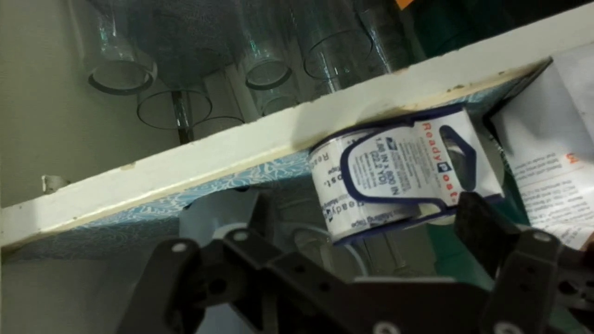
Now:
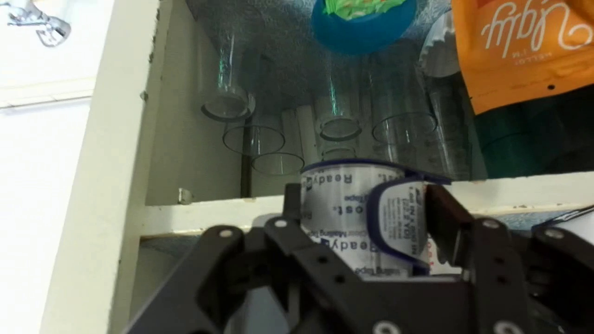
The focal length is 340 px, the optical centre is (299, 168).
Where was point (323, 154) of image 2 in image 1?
[262, 108]
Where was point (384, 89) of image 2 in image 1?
[306, 16]
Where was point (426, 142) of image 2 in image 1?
[369, 67]
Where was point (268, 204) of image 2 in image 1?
[152, 166]
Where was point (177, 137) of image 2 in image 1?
[58, 120]
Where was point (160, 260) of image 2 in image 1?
[67, 268]
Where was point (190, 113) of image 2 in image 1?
[76, 91]
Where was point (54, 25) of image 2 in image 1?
out of view
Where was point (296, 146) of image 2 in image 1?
[232, 107]
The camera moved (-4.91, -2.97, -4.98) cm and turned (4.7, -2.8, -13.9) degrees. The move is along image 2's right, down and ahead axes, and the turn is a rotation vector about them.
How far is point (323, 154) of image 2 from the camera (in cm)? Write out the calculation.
In image 1: (262, 108)
Lens distortion: small
With the camera's turn undone = (262, 108) rotated by (-4.7, 2.8, 13.9) degrees = (291, 131)
Disparity in x = 291 - 323 = -32 px
Pixels from centre = 291 - 299 = -8 px
Depth = (focal length · move right - pixels from centre · move ahead) / disparity = (340 · (-4.91) - (-8) · (-4.98)) / (-32) = (-1669.4 - 39.84) / (-32) = -1709.24 / (-32) = 53.4 cm
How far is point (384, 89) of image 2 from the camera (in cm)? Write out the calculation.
In image 1: (306, 16)
Lens distortion: small
With the camera's turn undone = (306, 16) rotated by (-4.7, 2.8, 13.9) degrees = (354, 55)
Disparity in y = 55 - 89 = -34 px
Pixels from centre = 55 - 168 = -113 px
Depth = (focal length · move down - pixels from centre · move ahead) / disparity = (340 · (-2.97) - (-113) · (-4.98)) / (-34) = (-1009.8 - 562.74) / (-34) = -1572.54 / (-34) = 46.3 cm
